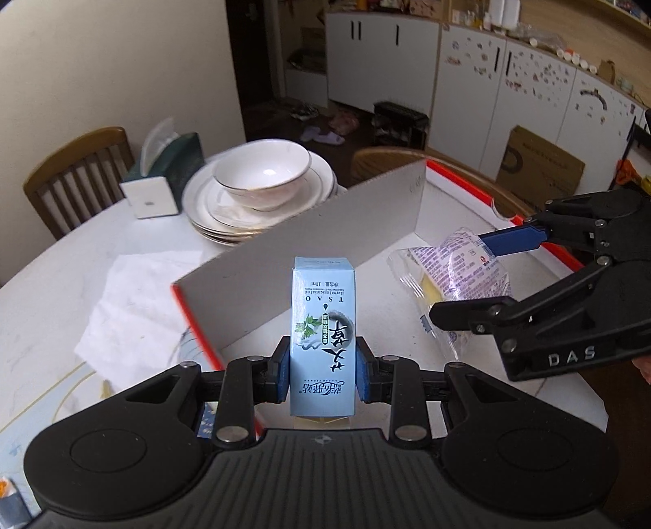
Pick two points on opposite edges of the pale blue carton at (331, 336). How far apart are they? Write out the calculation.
Actual size: about 2.6 cm
Edges: (292, 336), (355, 337)
Size in the image = sqrt((355 - 292)^2 + (337 - 336)^2) = 63 px
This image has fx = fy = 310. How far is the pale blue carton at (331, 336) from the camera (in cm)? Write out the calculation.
Depth = focal length * actual size / size in the image = 310 * 2.6 / 63 = 12.8 cm
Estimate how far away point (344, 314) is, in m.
0.13
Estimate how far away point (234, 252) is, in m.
0.22
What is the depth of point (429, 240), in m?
0.36
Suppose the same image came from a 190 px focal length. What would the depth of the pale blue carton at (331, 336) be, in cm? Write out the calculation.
Depth = focal length * actual size / size in the image = 190 * 2.6 / 63 = 7.8 cm
